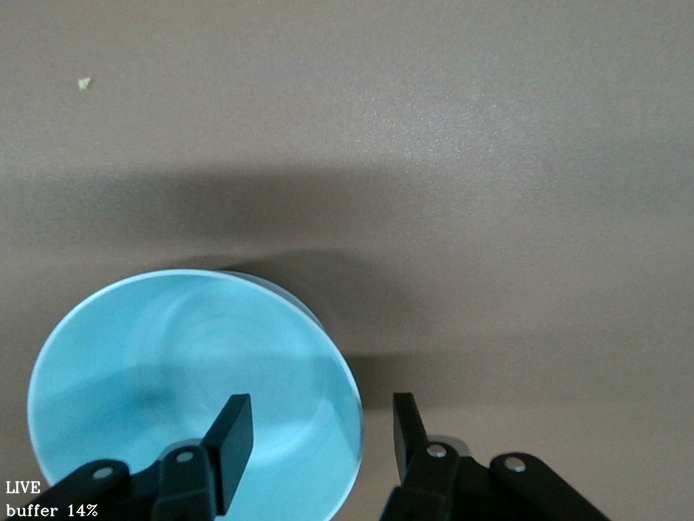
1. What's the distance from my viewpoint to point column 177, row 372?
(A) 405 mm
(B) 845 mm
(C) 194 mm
C
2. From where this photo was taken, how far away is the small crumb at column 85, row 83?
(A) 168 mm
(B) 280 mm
A
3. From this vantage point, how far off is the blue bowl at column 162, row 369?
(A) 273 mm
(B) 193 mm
B
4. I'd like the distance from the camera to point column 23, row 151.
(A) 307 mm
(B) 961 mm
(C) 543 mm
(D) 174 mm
D
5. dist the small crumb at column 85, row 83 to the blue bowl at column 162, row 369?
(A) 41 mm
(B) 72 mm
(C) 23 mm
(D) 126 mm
D
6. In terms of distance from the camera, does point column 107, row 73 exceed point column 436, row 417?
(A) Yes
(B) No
B
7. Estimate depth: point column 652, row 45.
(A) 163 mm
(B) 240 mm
A
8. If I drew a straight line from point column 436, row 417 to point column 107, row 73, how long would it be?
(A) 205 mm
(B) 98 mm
A
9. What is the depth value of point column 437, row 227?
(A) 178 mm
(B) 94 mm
A
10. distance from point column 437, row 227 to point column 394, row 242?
19 mm
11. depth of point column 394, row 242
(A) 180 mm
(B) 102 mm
A
